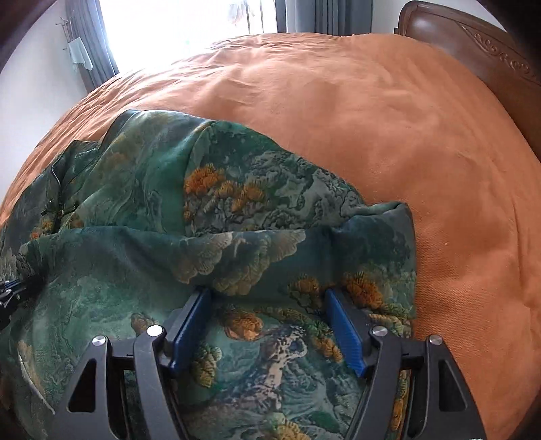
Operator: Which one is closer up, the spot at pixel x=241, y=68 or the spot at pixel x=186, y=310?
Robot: the spot at pixel x=186, y=310
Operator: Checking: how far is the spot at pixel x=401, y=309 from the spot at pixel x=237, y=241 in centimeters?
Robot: 9 centimeters
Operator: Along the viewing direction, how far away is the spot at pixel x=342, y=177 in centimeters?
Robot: 14 centimeters
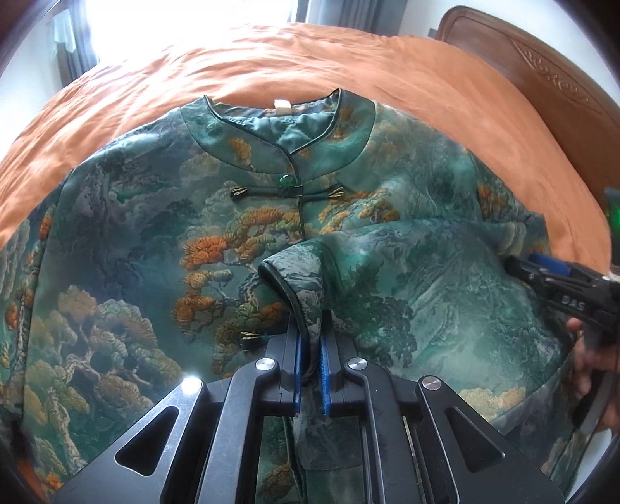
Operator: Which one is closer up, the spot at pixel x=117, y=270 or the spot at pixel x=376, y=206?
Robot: the spot at pixel x=117, y=270
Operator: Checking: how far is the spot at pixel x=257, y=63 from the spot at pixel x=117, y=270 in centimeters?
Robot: 38 centimeters
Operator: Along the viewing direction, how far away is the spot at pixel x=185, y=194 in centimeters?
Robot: 13 centimeters
